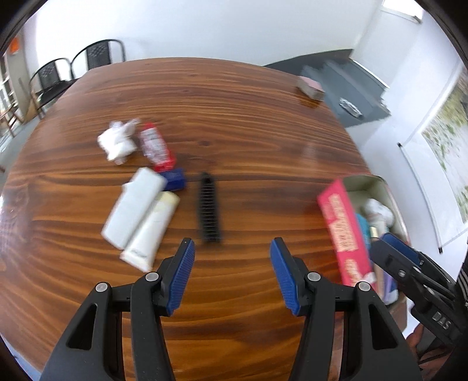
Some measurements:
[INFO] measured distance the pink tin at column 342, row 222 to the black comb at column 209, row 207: 19.7 cm
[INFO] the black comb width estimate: 2.7 cm
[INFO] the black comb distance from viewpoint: 22.7 cm
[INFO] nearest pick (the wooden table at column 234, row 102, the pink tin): the pink tin
